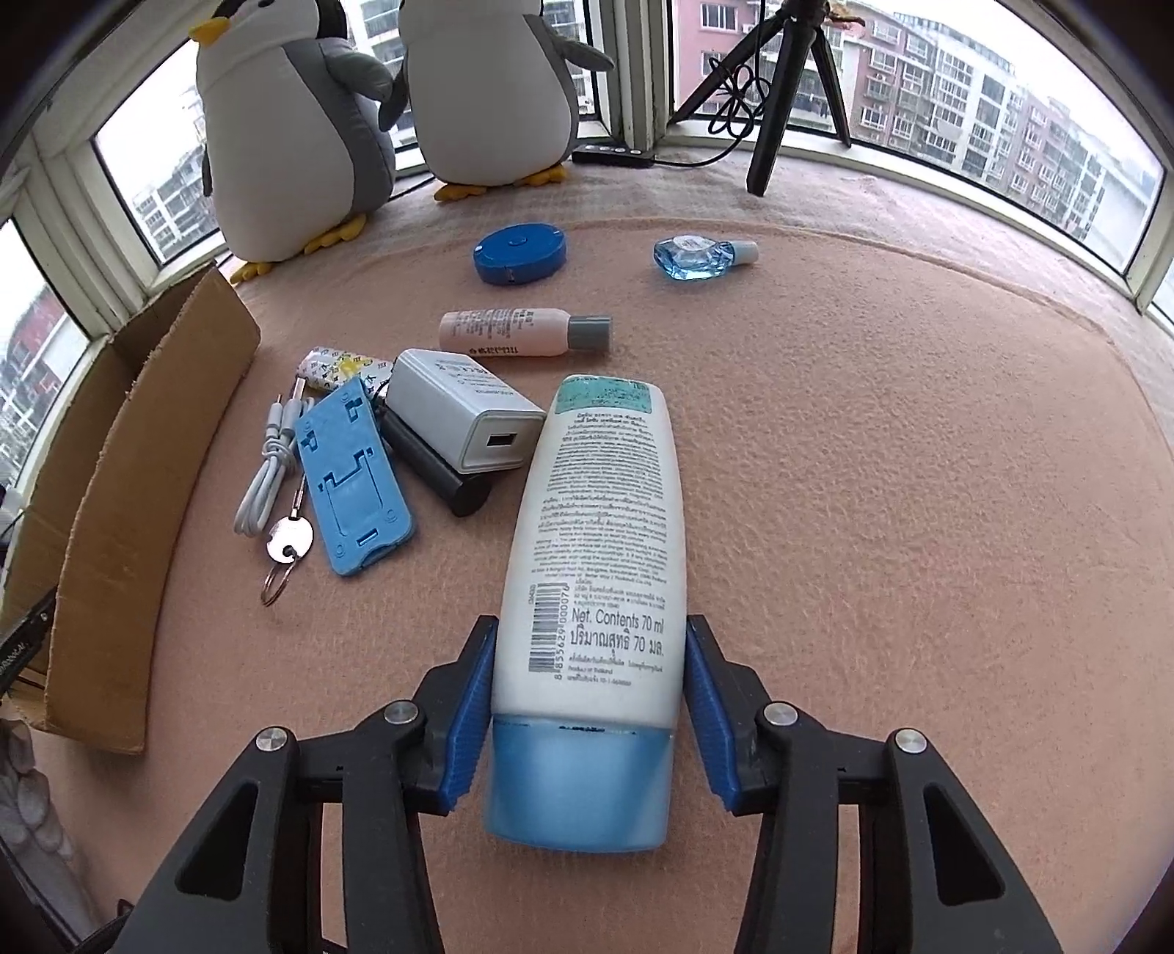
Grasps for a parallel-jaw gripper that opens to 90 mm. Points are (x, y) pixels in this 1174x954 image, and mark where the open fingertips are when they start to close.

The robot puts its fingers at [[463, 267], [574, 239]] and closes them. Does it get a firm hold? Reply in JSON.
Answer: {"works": true}

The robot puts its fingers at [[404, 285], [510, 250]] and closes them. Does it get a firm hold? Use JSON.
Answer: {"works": false, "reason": "finger_hits_object"}

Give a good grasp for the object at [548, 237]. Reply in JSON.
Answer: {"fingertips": [[457, 274], [586, 245]]}

